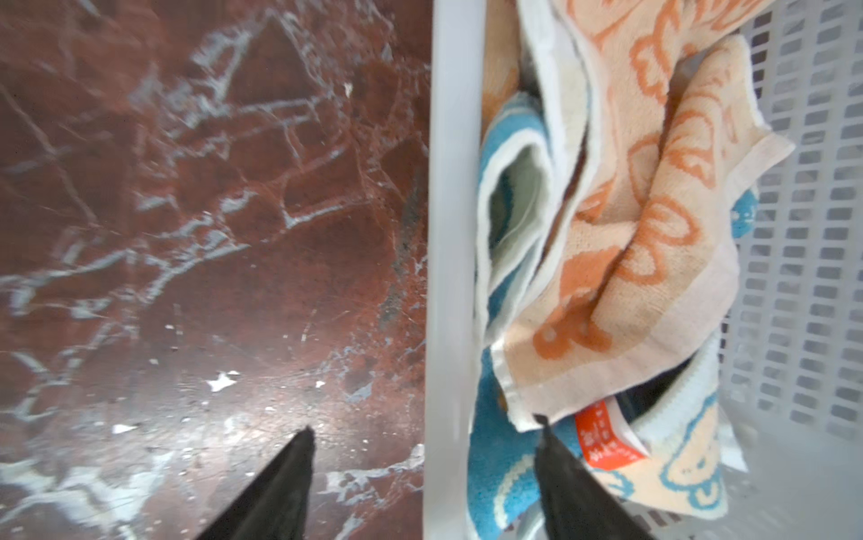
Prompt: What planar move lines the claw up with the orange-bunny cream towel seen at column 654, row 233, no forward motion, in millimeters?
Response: right 100 mm, then up 43 mm

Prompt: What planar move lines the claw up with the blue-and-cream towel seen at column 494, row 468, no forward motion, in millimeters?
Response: right 32 mm, then down 38 mm

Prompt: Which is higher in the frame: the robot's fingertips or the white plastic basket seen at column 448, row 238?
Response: the white plastic basket seen at column 448, row 238

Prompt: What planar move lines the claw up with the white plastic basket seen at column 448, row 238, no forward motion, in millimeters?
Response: right 9 mm, then up 59 mm

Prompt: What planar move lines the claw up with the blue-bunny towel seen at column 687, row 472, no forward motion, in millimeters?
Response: right 115 mm, then down 42 mm

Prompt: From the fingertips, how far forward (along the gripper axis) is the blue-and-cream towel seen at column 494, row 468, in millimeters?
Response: 17 mm

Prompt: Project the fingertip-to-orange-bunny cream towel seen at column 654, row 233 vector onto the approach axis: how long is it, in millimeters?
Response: 59 mm

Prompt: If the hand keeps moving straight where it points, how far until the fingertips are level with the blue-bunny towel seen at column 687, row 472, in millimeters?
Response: 17 mm

